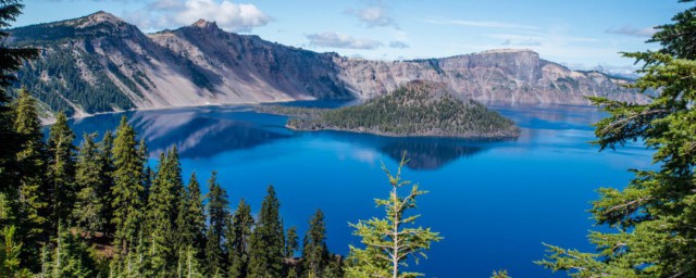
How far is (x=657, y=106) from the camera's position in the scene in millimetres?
11875

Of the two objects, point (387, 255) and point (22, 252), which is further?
point (22, 252)

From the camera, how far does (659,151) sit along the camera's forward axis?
36.6 ft

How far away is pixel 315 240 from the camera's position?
6875 cm

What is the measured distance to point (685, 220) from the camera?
32.4 ft

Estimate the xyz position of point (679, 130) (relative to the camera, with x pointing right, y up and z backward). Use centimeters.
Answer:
(692, 17, -988)

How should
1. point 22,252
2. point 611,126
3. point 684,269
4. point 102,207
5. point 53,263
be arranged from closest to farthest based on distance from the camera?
1. point 684,269
2. point 611,126
3. point 22,252
4. point 53,263
5. point 102,207

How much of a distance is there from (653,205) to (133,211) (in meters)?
51.2

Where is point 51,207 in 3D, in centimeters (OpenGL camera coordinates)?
(-2896, -675, -4625)

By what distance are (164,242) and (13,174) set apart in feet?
129

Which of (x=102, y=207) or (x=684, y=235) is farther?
(x=102, y=207)

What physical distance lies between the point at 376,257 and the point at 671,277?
25.7 feet

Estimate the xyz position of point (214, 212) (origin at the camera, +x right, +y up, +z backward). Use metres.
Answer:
(-19.11, -10.53, -67.88)

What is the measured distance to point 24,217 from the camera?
31.8 m

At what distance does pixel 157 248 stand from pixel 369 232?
34.5 meters

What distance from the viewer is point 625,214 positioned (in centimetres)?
1271

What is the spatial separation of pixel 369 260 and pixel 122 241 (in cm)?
4626

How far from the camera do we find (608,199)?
12.5m

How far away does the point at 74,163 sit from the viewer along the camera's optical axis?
5050 centimetres

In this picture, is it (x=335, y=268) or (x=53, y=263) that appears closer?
(x=53, y=263)

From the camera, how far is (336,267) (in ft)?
208

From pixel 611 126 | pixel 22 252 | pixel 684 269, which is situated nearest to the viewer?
pixel 684 269

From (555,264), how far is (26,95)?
48.0 meters
